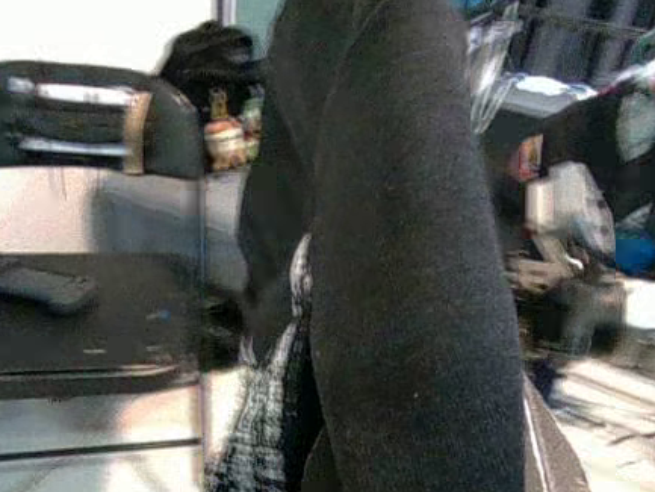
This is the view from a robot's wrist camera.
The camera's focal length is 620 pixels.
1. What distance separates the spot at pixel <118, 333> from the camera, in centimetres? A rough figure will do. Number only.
91
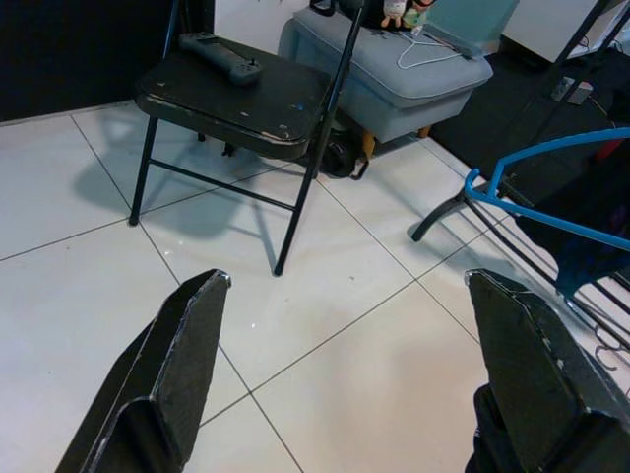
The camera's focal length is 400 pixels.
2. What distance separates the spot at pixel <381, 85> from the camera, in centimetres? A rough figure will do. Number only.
116
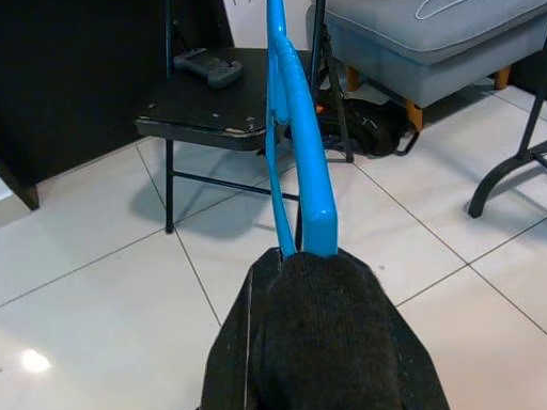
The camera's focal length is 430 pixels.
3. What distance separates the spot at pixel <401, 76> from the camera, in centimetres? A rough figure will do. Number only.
119
